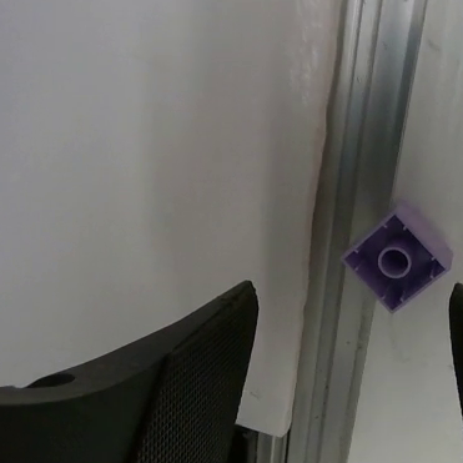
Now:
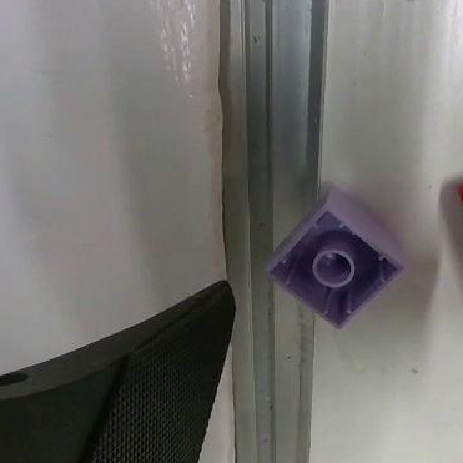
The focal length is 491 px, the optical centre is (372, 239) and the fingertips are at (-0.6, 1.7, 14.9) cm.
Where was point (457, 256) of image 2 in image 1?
out of view
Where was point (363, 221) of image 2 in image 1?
[422, 228]
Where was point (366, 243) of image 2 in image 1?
[422, 245]
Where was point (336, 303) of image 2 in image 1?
[393, 293]
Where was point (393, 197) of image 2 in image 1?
[450, 215]
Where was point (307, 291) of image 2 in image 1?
[371, 278]
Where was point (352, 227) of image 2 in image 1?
[413, 231]
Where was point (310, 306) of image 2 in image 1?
[371, 291]
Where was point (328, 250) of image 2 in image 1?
[392, 248]
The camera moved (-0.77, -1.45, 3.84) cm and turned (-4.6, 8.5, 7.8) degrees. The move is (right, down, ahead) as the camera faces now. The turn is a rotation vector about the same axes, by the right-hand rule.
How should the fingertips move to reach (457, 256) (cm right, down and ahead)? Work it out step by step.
Match in image 1: out of view, so can't triangulate
Estimated depth ≈ 17.3 cm
Right of the camera = (x - centre x) × depth / focal length = (457 - 372) × 17.3 / 491 = 3.0 cm
Down from the camera = (y - centre y) × depth / focal length = (256 - 239) × 17.3 / 491 = 0.6 cm
From the fingertips = (right, down, depth) - fingertips = (3.0, 0.6, 17.3) - (-0.6, 1.7, 14.9) = (3.6, -1.1, 2.4) cm
Between the fingers? no
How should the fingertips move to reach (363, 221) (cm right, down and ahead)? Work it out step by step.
Match in image 1: (422, 228)
Lens distortion: small
Corrected for the turn = (422, 228) rotated by (4.6, -8.5, -7.8) degrees = (345, 187)
Shift in y = 187 - 221 = -34 px
Pixels from centre = 187 - 239 = -52 px
Depth = (focal length × move down - pixels from centre × move ahead) / shift = (491 × (-1.45) - (-52) × 3.84) / (-34) = (-711.95 - (-199.68)) / (-34) = -512.27 / (-34) = 15.1 cm
Right of the camera = (x - centre x) × depth / focal length = (363 - 372) × 15.1 / 491 = -0.3 cm
Down from the camera = (y - centre y) × depth / focal length = (221 - 239) × 15.1 / 491 = -0.6 cm
From the fingertips = (right, down, depth) - fingertips = (-0.3, -0.6, 15.1) - (-0.6, 1.7, 14.9) = (0.3, -2.3, 0.2) cm
Between the fingers? no
